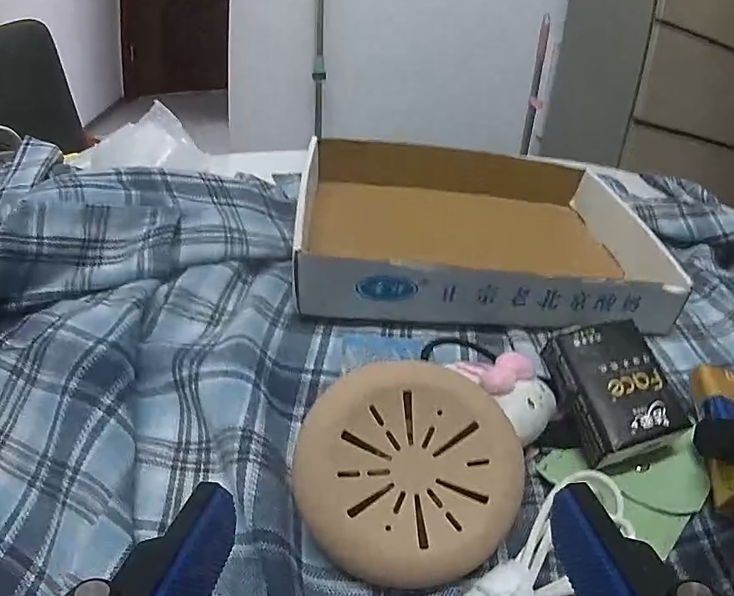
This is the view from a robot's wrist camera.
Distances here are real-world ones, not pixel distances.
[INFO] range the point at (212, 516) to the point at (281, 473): 8.8 cm.
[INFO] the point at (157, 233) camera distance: 28.3 cm.
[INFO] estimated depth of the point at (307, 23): 125.1 cm.
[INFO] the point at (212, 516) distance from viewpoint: 9.6 cm.
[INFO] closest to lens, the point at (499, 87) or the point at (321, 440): The point at (321, 440).
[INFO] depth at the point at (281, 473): 18.1 cm.
